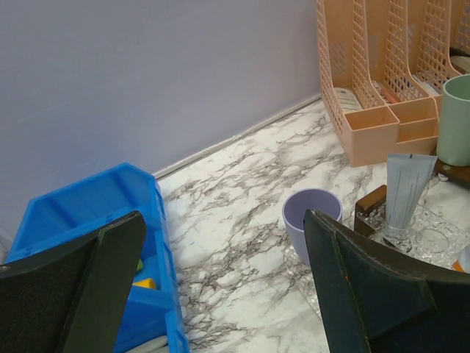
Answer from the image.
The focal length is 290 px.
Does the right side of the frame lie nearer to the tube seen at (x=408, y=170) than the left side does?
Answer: Yes
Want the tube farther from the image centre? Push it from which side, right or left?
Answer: Left
